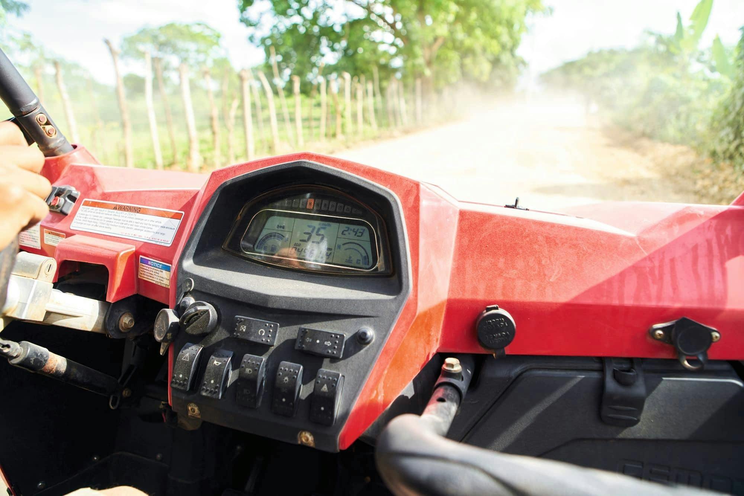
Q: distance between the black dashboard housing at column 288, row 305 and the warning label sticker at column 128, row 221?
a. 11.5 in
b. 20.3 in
a.
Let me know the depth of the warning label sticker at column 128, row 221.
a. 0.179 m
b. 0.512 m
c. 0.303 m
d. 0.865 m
d.
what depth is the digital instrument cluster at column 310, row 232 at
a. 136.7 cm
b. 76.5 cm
b.
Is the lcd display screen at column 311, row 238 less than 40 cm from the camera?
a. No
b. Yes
a.
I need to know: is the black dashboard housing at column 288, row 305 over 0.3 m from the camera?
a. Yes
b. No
a.
